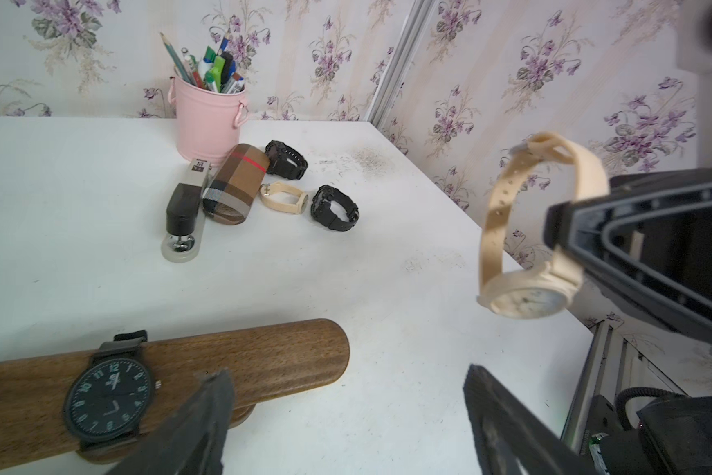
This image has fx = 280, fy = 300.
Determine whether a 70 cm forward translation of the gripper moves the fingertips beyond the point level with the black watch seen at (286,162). yes
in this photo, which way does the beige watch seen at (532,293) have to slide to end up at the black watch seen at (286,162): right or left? left
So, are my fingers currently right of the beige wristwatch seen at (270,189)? yes
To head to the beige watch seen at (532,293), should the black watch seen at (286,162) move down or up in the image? down
